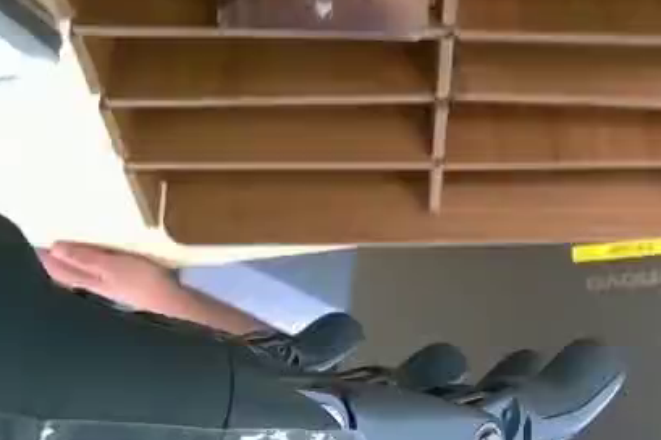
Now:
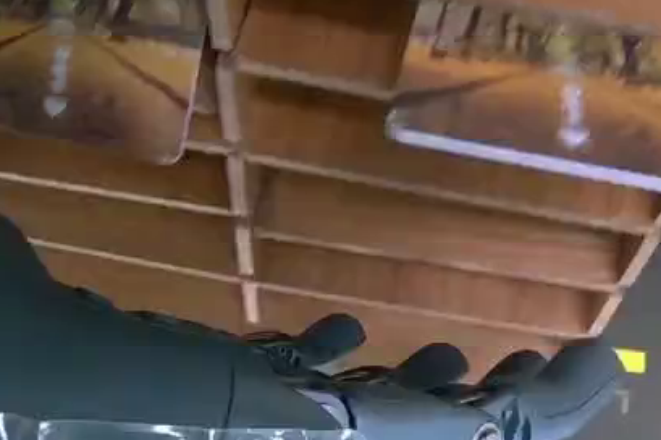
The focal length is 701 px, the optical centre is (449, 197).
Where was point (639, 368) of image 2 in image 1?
out of view
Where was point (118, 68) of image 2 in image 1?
out of view
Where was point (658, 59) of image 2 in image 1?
out of view
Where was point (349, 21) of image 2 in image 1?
out of view
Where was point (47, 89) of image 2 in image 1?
out of view
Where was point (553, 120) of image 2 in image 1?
out of view
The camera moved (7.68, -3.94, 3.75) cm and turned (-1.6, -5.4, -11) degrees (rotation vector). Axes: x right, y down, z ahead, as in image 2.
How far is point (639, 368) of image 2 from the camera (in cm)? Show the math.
Same point in image 1: out of view, so can't triangulate
Depth by eye ≈ 36.6 cm
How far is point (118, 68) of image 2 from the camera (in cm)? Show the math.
Same point in image 1: out of view, so can't triangulate
Depth by eye ≈ 14.4 cm
